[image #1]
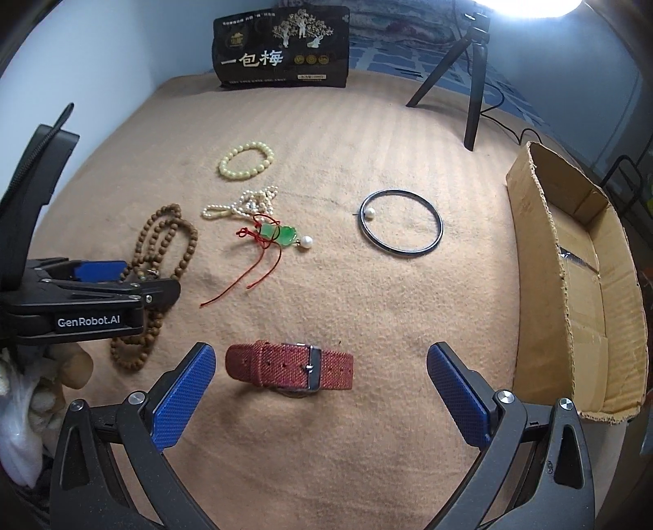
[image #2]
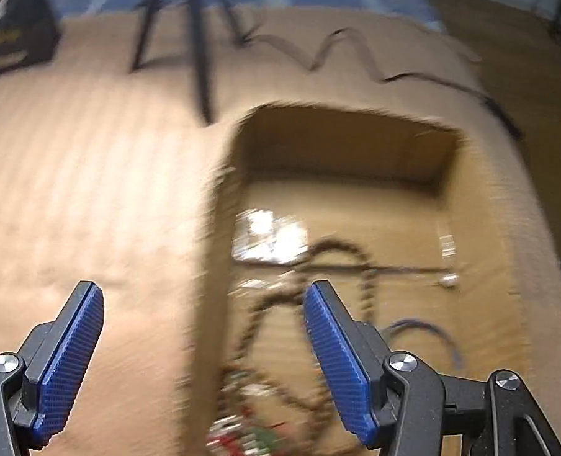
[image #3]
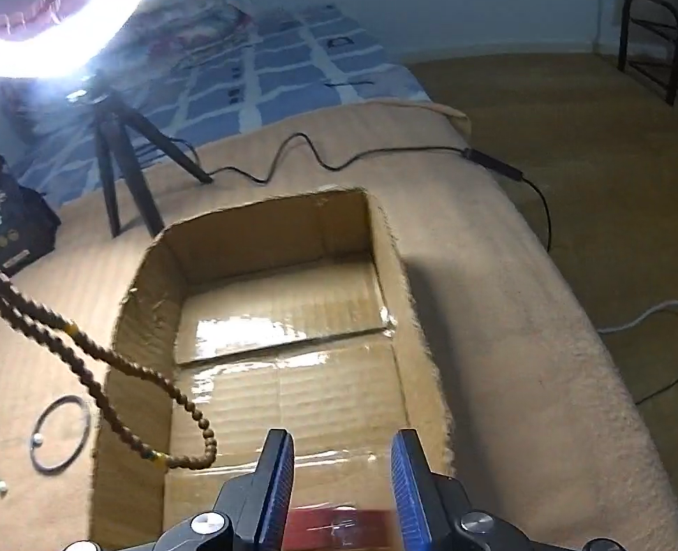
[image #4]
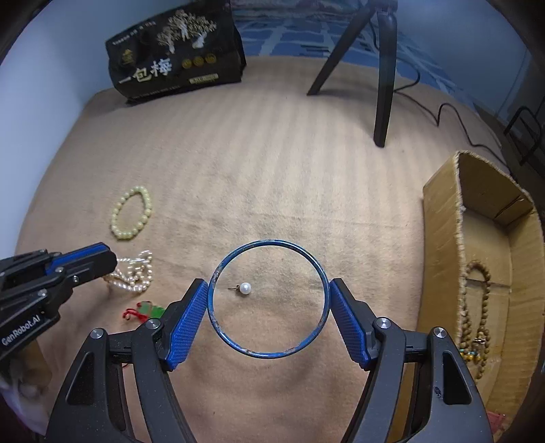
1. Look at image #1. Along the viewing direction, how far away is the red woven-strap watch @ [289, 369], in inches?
Roughly 3.7 inches
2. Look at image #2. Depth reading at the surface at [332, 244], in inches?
Roughly 9.9 inches
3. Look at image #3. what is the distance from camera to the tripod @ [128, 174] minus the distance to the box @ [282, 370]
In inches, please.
Roughly 3.7 inches
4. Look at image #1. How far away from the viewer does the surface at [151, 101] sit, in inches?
Roughly 14.7 inches
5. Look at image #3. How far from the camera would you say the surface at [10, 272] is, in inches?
Roughly 18.2 inches
